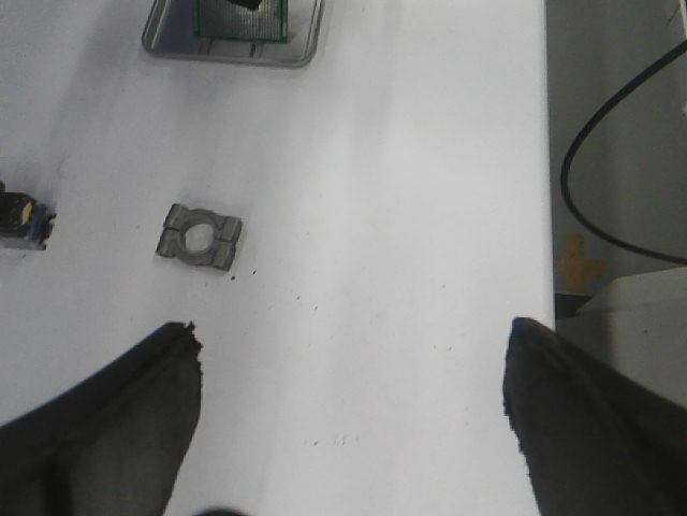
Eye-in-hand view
How far away does point [122, 97] sit from the point where this was shot? Answer: 16.8 in
Of the two, point [66, 219] and point [42, 472], which one is farther back? Answer: Point [66, 219]
depth from camera for point [251, 347] Answer: 13.6 in
In this picture, how far from the camera is point [126, 485]? Answer: 3.2 in
Estimate depth: point [205, 233]. Answer: 14.7 in
Tell me if point [356, 72] is nearer to the camera than 9.9 in. Answer: No
